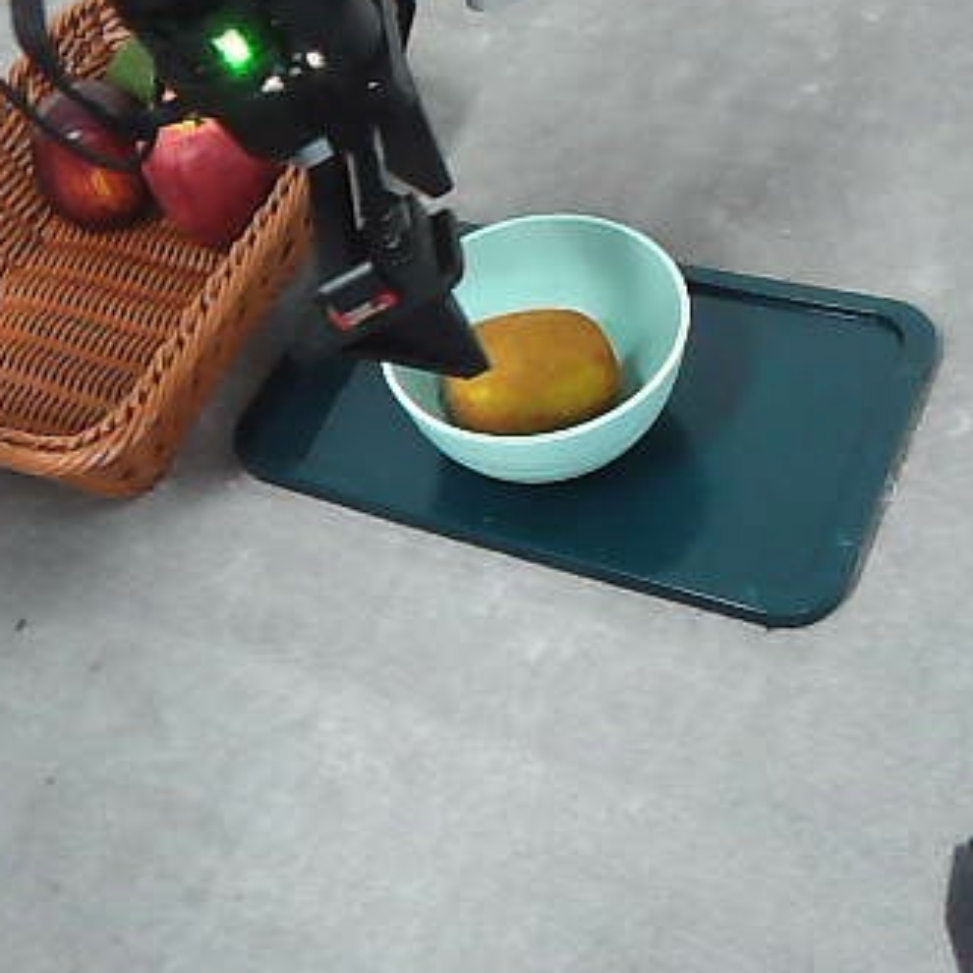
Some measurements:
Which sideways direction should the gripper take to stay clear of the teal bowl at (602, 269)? left
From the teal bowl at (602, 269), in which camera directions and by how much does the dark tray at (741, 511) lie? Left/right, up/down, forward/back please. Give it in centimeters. right: 5cm, then down: 10cm, then back: 3cm
